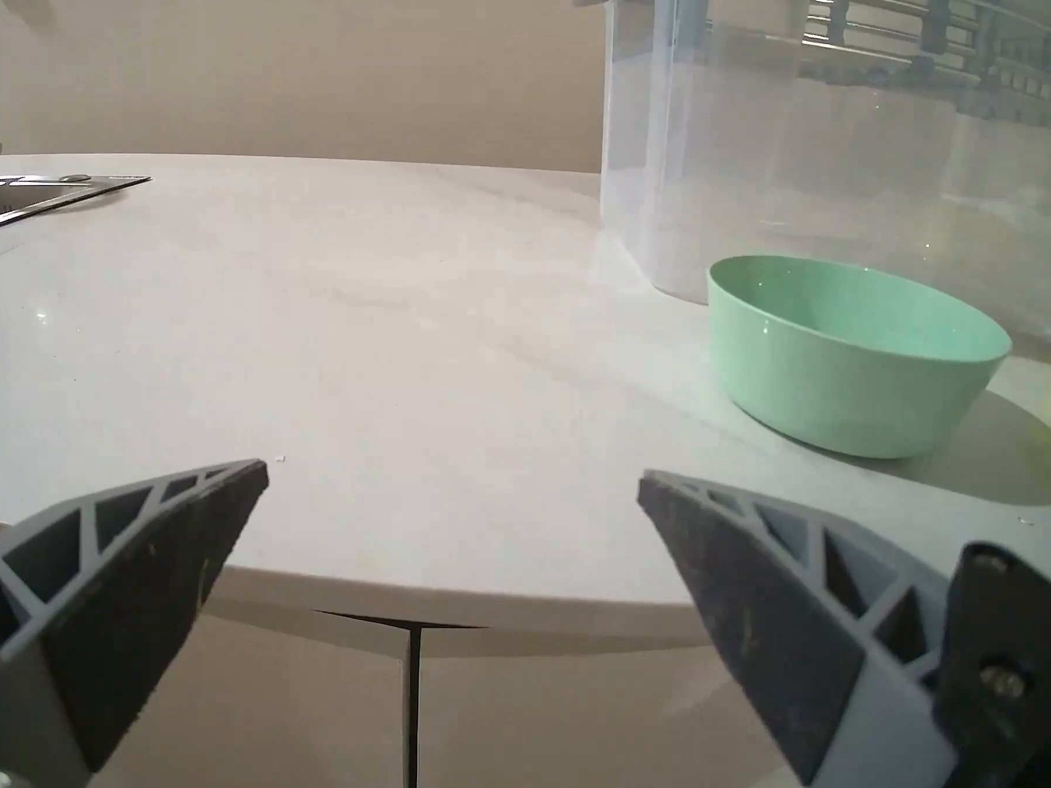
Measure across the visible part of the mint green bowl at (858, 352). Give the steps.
Actual span ≈ 9.6 cm
Opposite edges: (710, 330), (984, 388)
Apparent span = √((984 − 710)² + (388 − 330)²) = 280 px
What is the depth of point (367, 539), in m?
0.145
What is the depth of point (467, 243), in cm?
44.9
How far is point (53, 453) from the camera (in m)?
0.169
